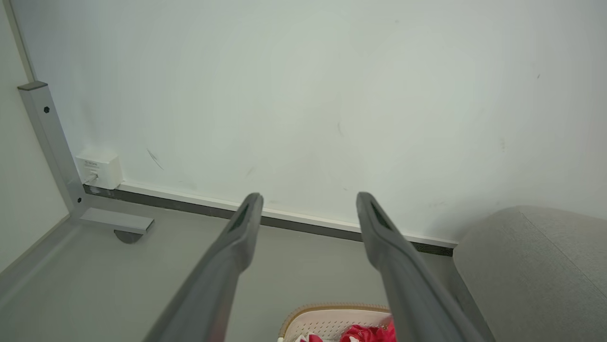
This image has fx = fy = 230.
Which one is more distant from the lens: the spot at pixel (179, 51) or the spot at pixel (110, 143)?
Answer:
The spot at pixel (110, 143)
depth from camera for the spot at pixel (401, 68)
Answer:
0.506 m
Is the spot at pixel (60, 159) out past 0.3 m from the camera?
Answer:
Yep
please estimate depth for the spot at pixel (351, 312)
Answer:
0.446 m
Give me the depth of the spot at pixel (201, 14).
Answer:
0.459 m
